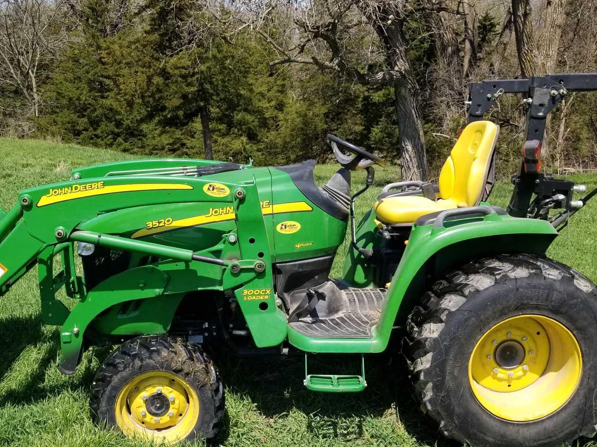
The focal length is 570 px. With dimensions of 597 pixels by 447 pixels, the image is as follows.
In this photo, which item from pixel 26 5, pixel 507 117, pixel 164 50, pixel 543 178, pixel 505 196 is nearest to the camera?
pixel 543 178

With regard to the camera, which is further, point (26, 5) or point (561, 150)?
point (26, 5)

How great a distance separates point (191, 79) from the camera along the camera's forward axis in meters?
17.7

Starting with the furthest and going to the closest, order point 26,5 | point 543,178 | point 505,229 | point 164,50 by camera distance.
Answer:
point 26,5 > point 164,50 > point 543,178 > point 505,229

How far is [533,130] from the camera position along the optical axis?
3.31 metres

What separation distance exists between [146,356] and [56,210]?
0.86m

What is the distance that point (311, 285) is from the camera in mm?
3345

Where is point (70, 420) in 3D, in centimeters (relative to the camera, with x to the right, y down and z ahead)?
(-125, 109, 299)

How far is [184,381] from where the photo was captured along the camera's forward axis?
110 inches

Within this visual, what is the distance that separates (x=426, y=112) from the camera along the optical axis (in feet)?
59.4

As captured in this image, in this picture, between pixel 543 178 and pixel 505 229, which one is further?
pixel 543 178

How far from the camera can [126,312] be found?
10.2ft

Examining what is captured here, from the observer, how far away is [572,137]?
58.3 ft

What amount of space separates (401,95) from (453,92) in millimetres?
4836

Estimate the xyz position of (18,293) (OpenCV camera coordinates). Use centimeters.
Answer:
(-256, 64, 495)

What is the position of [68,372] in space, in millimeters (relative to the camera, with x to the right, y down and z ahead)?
(-1234, 799, 2912)

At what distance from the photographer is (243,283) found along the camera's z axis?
2.90 meters

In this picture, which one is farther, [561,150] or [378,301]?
[561,150]

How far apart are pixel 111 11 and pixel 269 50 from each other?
23.7 feet

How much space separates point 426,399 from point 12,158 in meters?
12.5

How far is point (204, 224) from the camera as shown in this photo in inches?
116

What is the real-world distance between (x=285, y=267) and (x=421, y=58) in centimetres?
1735

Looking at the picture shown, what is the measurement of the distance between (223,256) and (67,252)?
0.90 meters
